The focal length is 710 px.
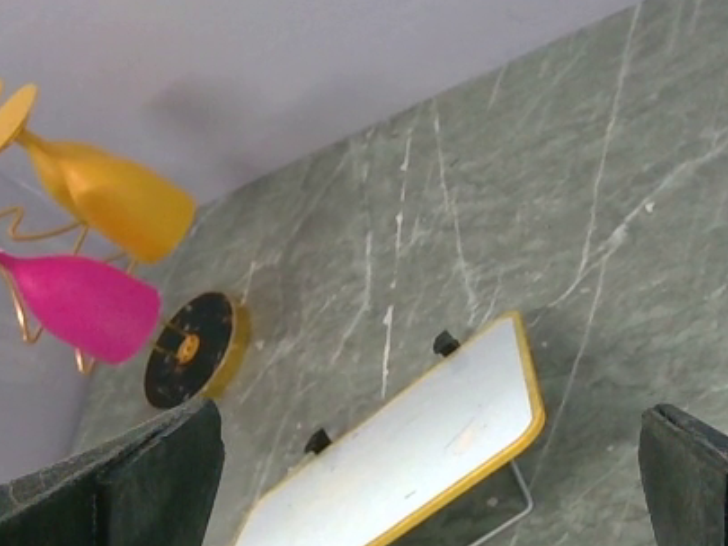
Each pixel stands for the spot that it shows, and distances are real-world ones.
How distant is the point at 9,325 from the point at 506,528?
738 millimetres

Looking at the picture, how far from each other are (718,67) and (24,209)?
0.89 meters

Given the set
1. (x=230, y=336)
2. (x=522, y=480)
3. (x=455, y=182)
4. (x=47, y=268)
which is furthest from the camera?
(x=230, y=336)

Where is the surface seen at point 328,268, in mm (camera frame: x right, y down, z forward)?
(-37, -4, 782)

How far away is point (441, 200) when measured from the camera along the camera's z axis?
2.363ft

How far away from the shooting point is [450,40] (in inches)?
29.86

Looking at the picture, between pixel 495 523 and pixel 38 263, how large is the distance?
1.406ft

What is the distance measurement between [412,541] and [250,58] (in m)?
0.55

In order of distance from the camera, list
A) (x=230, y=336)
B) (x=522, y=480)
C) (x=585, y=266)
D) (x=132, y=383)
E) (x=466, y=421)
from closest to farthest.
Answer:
(x=466, y=421) < (x=522, y=480) < (x=585, y=266) < (x=230, y=336) < (x=132, y=383)

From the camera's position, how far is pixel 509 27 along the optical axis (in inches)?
28.91

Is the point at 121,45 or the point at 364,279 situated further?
the point at 121,45

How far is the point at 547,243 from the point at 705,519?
512mm

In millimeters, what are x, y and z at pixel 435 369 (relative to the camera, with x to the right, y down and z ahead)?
(59, 79, 574)

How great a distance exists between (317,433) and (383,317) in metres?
0.13

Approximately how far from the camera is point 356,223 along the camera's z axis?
791 millimetres

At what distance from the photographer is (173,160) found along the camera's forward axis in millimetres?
980

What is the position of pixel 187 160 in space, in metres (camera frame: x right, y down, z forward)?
(-0.227, -0.145, 0.976)

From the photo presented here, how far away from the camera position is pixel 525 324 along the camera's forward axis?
1.876ft

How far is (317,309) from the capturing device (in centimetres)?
75.6

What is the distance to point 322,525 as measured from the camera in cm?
46.7

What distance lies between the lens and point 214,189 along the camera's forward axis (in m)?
1.02

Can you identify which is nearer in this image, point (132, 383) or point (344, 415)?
point (344, 415)

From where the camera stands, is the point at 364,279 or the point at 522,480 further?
the point at 364,279
